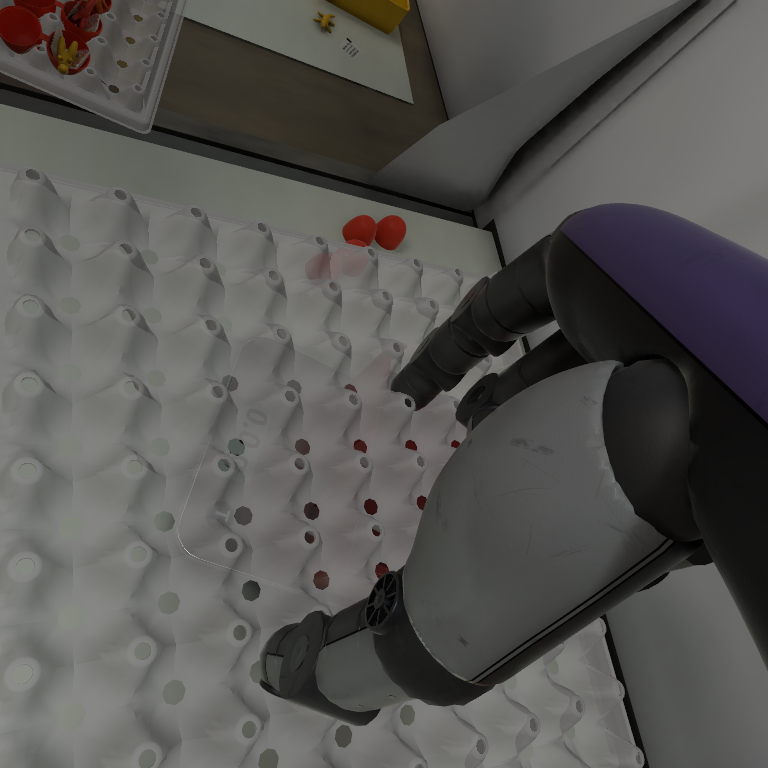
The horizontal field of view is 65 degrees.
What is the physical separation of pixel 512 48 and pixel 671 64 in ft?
0.721

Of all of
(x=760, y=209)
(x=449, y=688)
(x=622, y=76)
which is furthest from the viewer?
(x=622, y=76)

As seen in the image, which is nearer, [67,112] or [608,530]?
[608,530]

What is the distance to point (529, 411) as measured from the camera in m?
0.134

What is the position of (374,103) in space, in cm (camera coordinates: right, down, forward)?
(-1.1, -32.8, 70.9)

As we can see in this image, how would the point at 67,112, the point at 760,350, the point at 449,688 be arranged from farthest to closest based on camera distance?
the point at 67,112 > the point at 449,688 > the point at 760,350

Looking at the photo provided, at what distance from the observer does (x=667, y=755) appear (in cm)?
48.9

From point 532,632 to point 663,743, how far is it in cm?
46.6

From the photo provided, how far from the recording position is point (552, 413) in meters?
0.130

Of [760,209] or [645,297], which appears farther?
[760,209]

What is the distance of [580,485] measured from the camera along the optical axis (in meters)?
0.122

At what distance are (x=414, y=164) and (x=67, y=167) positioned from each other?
13.01 inches

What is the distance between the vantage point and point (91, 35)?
0.491m

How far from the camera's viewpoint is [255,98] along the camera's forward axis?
606 millimetres

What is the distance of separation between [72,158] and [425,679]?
447 millimetres

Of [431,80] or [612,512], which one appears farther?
[431,80]

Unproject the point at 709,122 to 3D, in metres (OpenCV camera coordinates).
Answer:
(0.259, -0.208, 0.484)

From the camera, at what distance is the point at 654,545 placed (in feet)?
0.399

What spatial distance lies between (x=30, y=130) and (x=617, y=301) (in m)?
0.454

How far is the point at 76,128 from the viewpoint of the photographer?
0.457 meters

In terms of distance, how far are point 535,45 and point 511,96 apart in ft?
0.455

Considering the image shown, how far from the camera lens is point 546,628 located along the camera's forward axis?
13.7 centimetres

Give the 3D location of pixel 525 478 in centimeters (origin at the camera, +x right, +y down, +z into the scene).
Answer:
(3.0, 2.0, 12.9)
